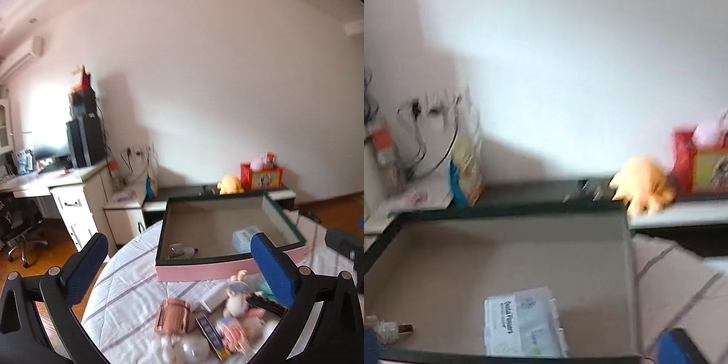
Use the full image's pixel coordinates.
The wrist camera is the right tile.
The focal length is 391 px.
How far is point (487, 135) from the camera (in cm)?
144.9
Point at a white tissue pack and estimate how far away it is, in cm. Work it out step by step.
Position in the image: (523, 321)
Opposite edges: (483, 322), (560, 322)
Apparent size = 560 - 483 = 77 px
Physical size: about 6.3 cm
Distance from the camera = focal length * physical size / apparent size = 391 * 6.3 / 77 = 32.0 cm
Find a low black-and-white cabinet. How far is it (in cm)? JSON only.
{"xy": [726, 213], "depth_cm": 106.0}
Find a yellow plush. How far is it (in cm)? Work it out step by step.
Position in the image: (644, 182)
Opposite edges: (623, 164), (661, 209)
Apparent size = sqrt((661 - 623)^2 + (209 - 164)^2) = 59 px
Physical size: about 18.3 cm
Distance from the camera = focal length * physical size / apparent size = 391 * 18.3 / 59 = 121.3 cm
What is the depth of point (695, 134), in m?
1.201
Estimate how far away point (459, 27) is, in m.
1.264
